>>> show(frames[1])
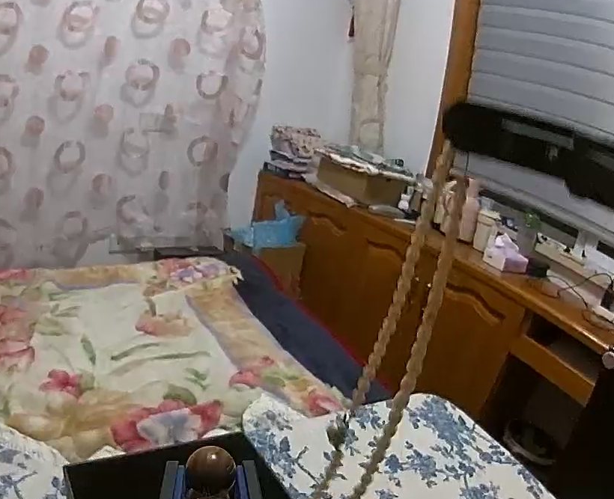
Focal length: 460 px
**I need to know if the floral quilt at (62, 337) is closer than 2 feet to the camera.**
nope

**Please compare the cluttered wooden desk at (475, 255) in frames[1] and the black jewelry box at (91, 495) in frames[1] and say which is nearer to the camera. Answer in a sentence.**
The black jewelry box sits closer.

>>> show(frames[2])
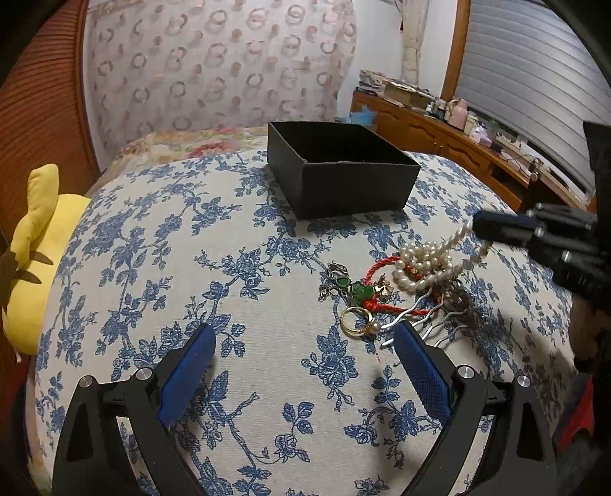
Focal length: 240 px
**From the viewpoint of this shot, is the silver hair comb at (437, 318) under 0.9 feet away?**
yep

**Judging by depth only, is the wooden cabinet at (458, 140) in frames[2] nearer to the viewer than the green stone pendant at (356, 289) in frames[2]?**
nope

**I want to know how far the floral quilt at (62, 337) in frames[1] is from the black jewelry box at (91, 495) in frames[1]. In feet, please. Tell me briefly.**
Looks like 2.7 feet.

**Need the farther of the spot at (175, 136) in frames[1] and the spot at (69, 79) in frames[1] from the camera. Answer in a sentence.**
It would be the spot at (175, 136) in frames[1].

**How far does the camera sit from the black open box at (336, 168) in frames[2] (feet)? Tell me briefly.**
0.6 feet or so.

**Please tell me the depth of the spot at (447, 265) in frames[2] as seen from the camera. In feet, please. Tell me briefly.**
About 0.6 feet.

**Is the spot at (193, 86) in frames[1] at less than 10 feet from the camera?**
yep

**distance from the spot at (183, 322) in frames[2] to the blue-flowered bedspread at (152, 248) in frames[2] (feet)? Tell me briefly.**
Somewhere around 0.3 feet.

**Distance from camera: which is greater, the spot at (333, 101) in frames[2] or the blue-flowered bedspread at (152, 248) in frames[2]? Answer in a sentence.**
My answer is the spot at (333, 101) in frames[2].

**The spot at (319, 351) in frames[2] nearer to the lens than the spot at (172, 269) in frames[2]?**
yep

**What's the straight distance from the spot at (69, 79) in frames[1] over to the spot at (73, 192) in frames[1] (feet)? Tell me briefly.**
About 1.7 feet.

